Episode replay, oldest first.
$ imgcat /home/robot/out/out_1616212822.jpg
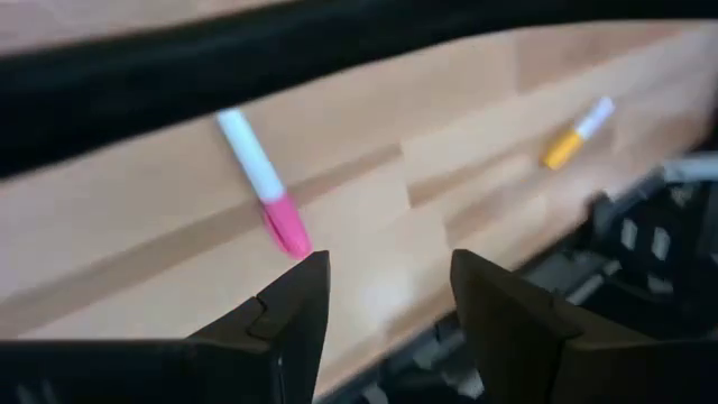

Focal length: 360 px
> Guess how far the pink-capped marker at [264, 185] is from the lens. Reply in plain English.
Maybe 163mm.
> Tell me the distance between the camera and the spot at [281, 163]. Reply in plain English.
Looks like 172mm.
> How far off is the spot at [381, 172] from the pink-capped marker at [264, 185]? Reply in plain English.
The distance is about 70mm.
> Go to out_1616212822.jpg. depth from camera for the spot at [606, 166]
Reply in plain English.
339mm from the camera.
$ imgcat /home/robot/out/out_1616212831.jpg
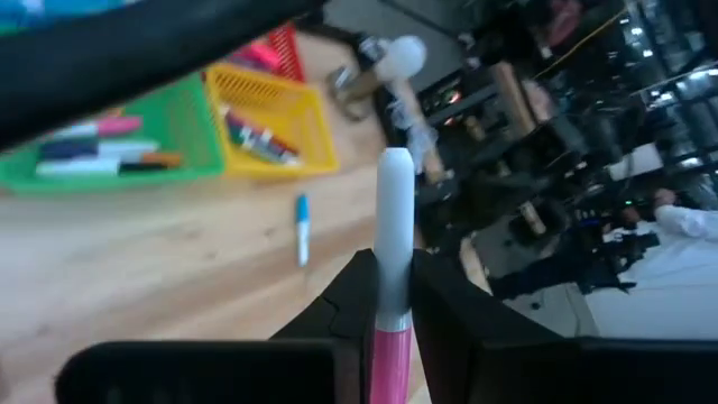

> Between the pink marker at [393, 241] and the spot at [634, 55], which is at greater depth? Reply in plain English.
Probably the spot at [634, 55].
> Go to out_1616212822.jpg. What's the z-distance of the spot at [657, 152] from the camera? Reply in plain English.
391mm, roughly.
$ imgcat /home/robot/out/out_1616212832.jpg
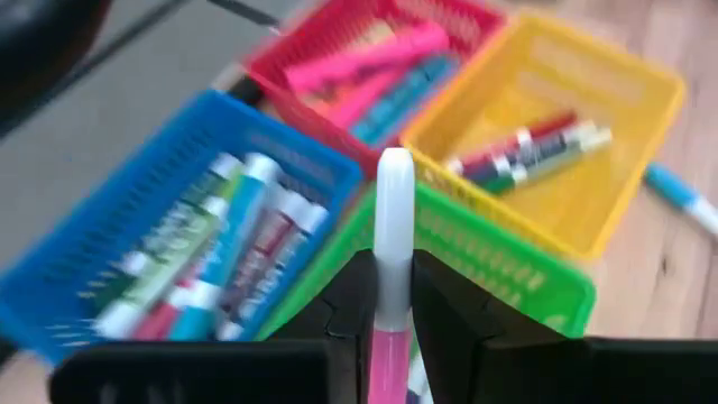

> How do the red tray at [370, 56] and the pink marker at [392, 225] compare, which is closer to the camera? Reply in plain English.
The pink marker is in front.
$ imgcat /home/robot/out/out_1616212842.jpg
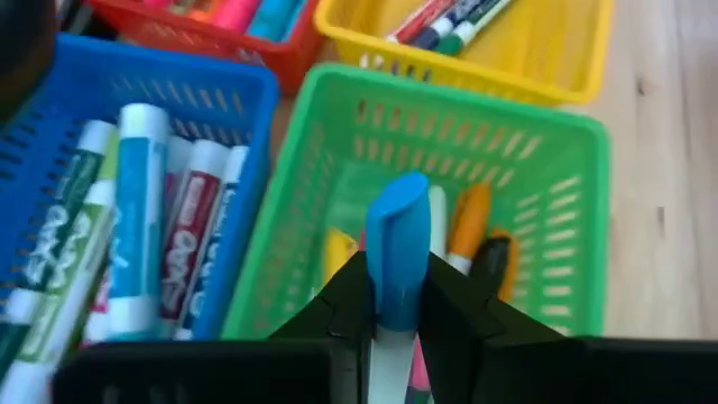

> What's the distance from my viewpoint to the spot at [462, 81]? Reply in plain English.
Roughly 144mm.
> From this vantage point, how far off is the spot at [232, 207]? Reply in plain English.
Approximately 121mm.
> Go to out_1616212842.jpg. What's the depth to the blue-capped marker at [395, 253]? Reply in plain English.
About 81mm.
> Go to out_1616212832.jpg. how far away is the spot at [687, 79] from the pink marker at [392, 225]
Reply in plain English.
Straight line: 356mm.
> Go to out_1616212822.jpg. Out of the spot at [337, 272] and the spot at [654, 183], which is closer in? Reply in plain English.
The spot at [337, 272], I think.
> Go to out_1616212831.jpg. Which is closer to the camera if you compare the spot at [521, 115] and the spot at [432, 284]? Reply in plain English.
The spot at [432, 284] is closer to the camera.
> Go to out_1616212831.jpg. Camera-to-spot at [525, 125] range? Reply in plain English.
Around 1803mm.
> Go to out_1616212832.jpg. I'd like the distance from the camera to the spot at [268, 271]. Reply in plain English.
208mm, roughly.
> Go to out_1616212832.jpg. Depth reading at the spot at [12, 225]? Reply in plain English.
The depth is 1029mm.
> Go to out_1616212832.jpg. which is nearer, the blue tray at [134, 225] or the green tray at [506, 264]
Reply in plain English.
The green tray, it seems.
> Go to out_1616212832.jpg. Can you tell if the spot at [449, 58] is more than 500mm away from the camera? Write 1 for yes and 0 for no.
0
